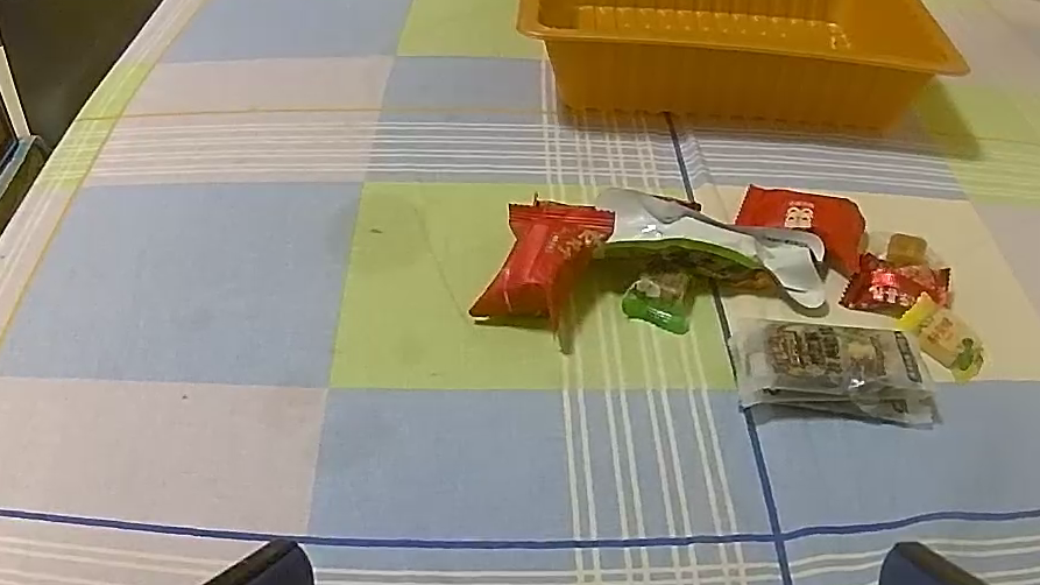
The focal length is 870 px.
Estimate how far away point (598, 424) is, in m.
0.35
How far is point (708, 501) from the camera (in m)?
0.33
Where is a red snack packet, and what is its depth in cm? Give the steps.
Pixel: (830, 218)
Edge pixels: (747, 190), (861, 243)
Size in pixels = √((861 - 747)² + (243 - 190)²) = 126 px
Physical size ≈ 6.7 cm
Distance from the camera = focal length · physical size / size in pixels = 870 · 6.7 / 126 = 46.3 cm
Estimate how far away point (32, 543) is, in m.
0.28
